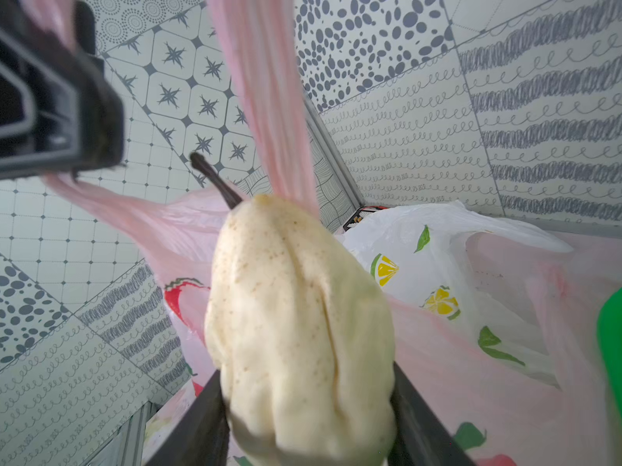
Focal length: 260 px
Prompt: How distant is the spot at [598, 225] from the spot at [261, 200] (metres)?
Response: 0.490 meters

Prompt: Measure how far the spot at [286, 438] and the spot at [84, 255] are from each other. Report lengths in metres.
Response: 0.637 meters

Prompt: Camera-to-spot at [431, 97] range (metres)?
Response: 0.426 meters

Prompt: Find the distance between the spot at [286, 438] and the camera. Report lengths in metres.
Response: 0.066 meters

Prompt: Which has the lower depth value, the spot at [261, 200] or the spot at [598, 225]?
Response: the spot at [261, 200]

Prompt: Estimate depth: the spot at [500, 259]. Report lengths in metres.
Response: 0.388 meters

